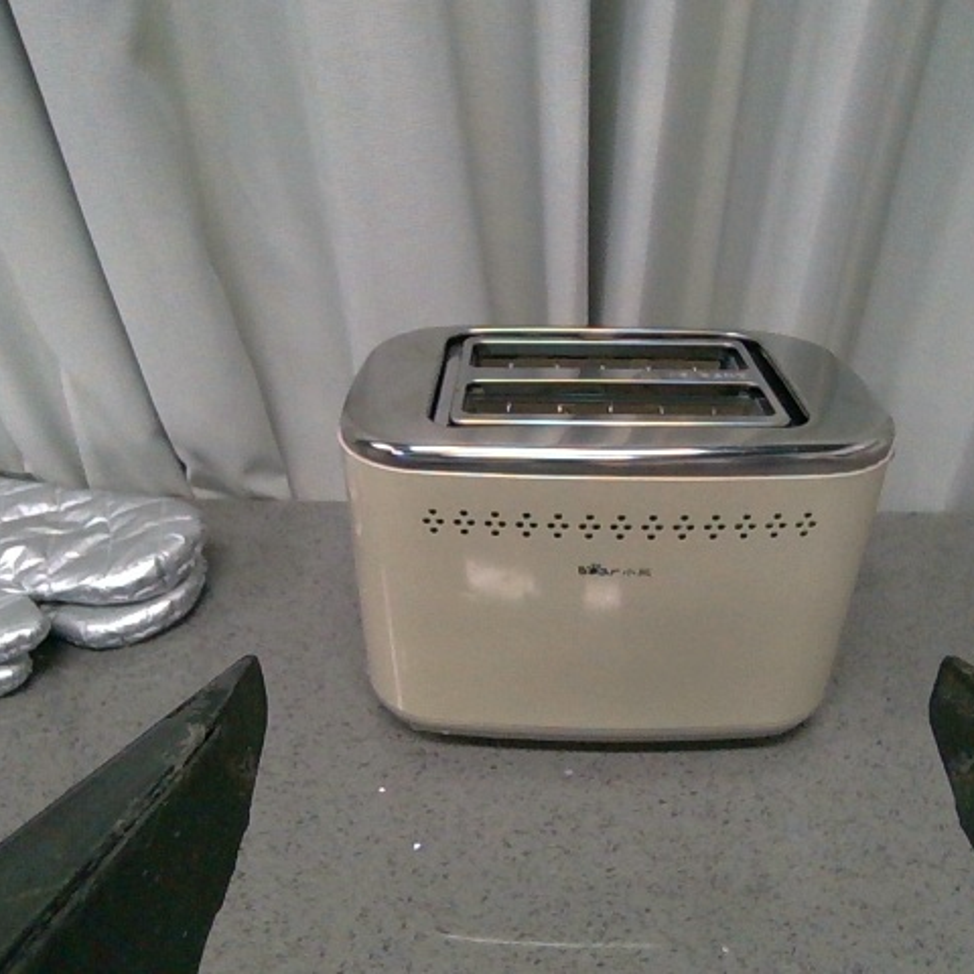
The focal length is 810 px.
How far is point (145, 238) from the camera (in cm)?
52.0
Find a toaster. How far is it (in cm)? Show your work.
Pixel: (617, 536)
Edge pixels: (354, 532), (868, 539)
Size in pixels = √((868 − 354)² + (539 − 532)²) = 514 px
Physical size ≈ 23.1 cm
Distance = focal length × physical size ÷ size in pixels = 810 × 23.1 ÷ 514 = 36.4 cm
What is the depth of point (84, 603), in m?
0.49
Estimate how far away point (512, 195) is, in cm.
54.9
